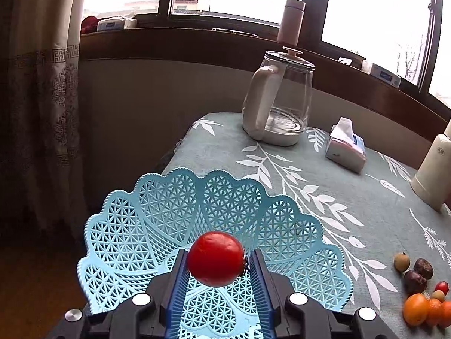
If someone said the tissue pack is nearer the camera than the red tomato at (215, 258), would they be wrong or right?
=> Wrong
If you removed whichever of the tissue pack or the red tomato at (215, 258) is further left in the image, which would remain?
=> The tissue pack
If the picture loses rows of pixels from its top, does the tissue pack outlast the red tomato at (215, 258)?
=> No
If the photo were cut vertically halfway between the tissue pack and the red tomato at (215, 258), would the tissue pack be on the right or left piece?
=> Right
